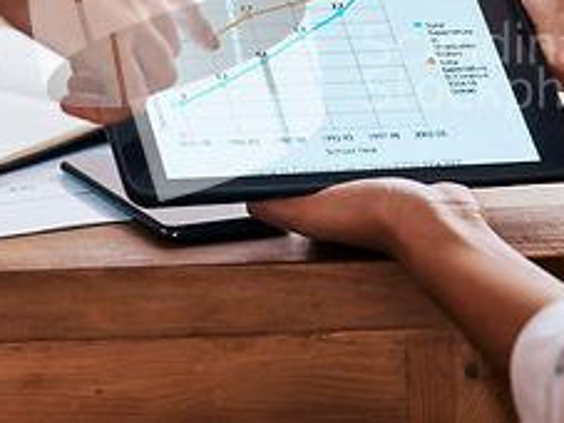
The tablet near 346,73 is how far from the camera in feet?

Looks like 4.0 feet.

